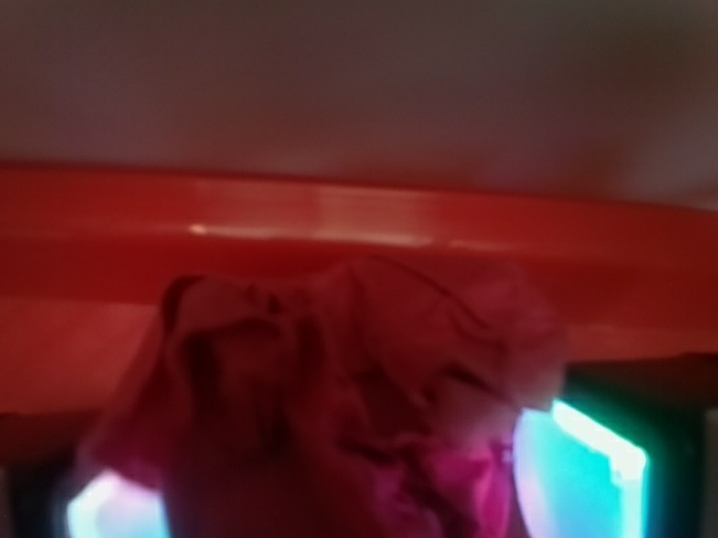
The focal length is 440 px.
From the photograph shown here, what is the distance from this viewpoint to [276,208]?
0.065 metres

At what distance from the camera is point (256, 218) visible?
64 mm

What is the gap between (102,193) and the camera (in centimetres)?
6.3

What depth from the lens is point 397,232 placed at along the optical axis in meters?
0.066

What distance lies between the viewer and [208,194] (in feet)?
0.211

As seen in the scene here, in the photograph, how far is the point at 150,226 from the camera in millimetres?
63

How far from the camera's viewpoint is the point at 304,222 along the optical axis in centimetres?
6.5

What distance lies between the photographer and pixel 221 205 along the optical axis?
0.064m
